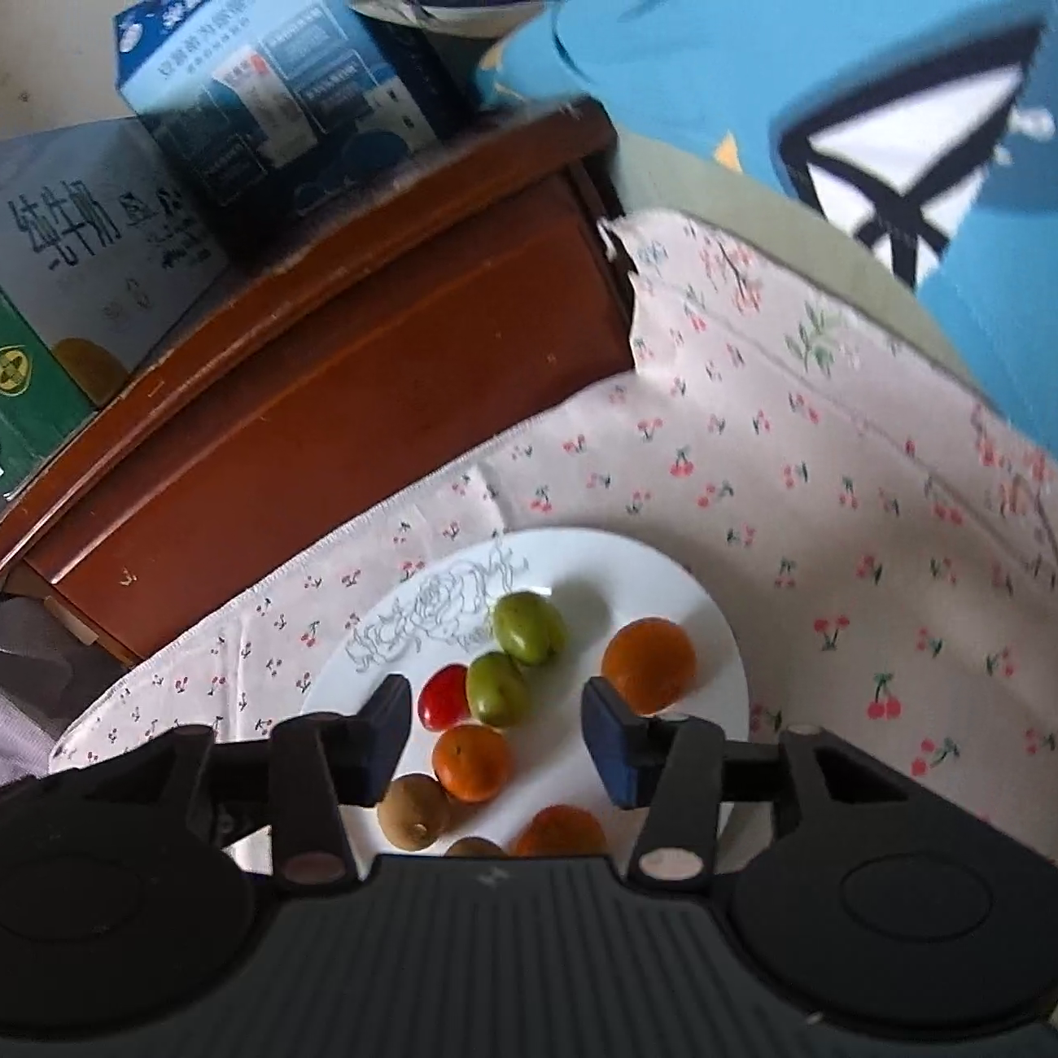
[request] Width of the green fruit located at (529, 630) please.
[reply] 2.8 cm
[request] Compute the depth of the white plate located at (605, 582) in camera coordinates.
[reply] 25.7 cm
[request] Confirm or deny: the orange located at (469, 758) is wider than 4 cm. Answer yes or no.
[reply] No
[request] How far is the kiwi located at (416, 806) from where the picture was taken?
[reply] 20.7 cm
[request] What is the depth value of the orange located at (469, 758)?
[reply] 21.2 cm
